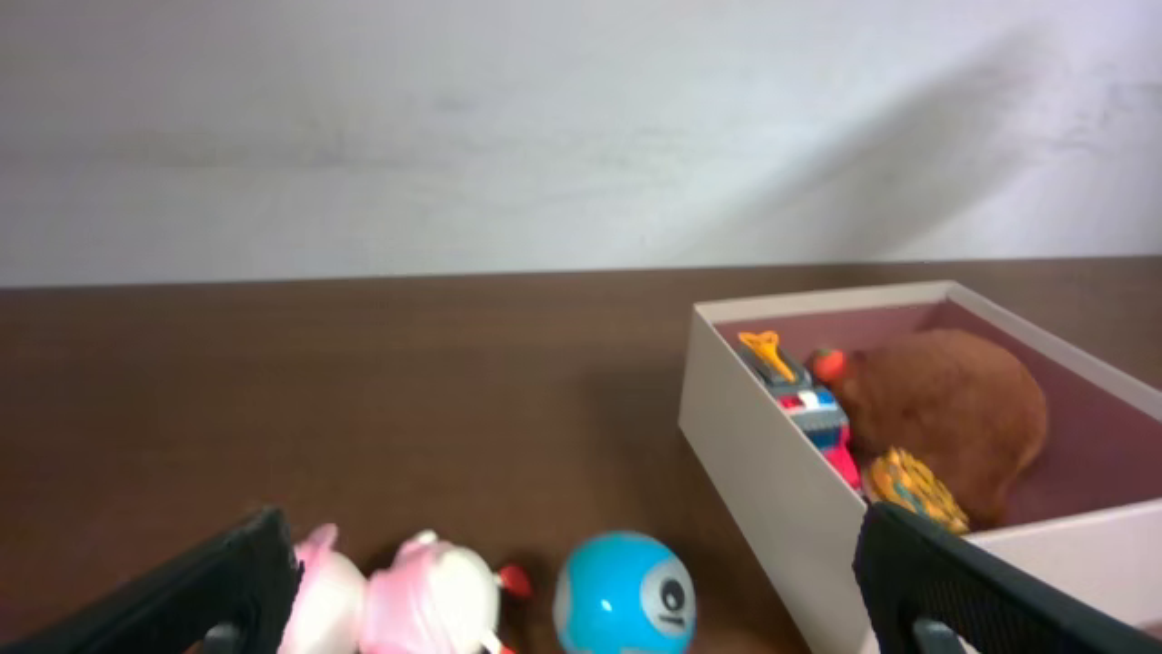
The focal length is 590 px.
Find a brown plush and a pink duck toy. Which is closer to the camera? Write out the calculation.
Brown plush: pixel (941, 398), depth ≈ 32.5 cm
Pink duck toy: pixel (422, 609), depth ≈ 23.4 cm
Compare the depths: 23.4 < 32.5
Closer to the camera: pink duck toy
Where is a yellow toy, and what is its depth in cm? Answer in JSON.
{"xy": [901, 482], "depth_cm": 30.3}
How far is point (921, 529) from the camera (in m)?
0.08
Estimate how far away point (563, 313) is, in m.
0.55
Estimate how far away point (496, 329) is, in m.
0.52
